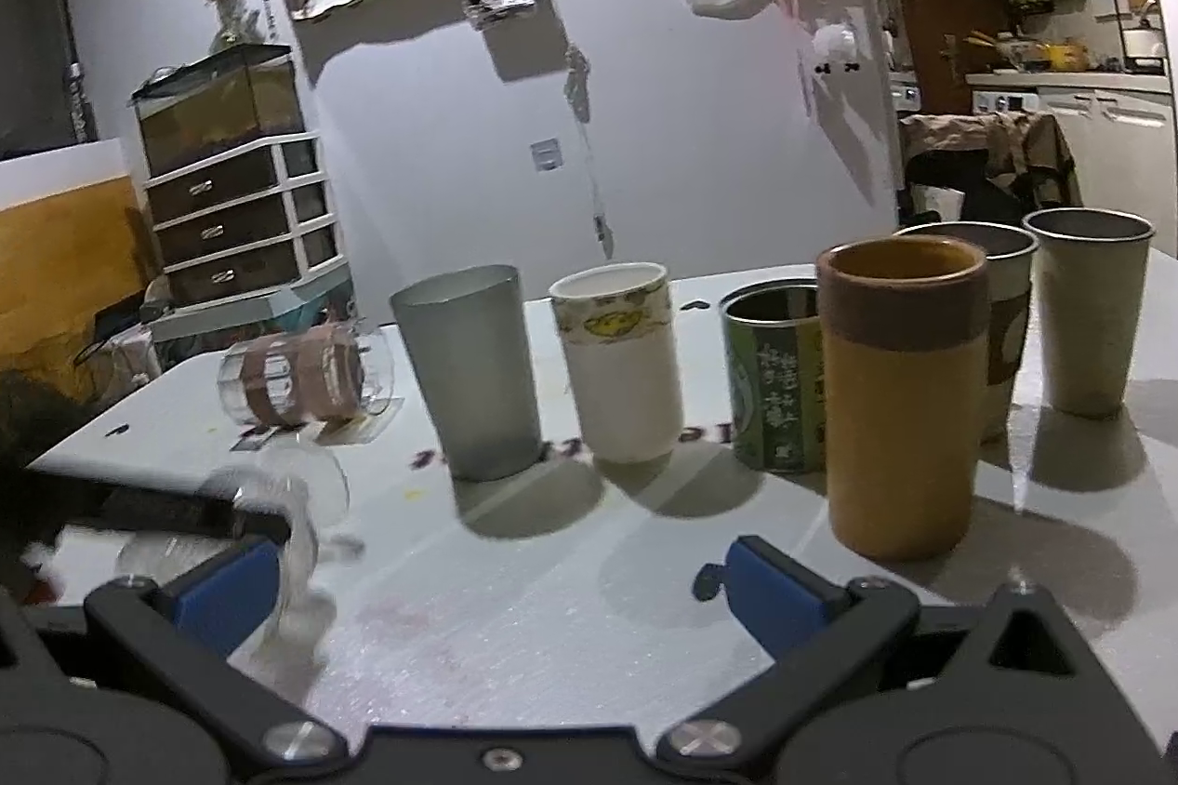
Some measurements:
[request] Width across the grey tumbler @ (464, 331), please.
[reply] 6.5 cm.
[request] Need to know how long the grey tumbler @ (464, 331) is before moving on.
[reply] 12.7 cm.
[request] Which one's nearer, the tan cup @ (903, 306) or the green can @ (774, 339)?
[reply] The tan cup.
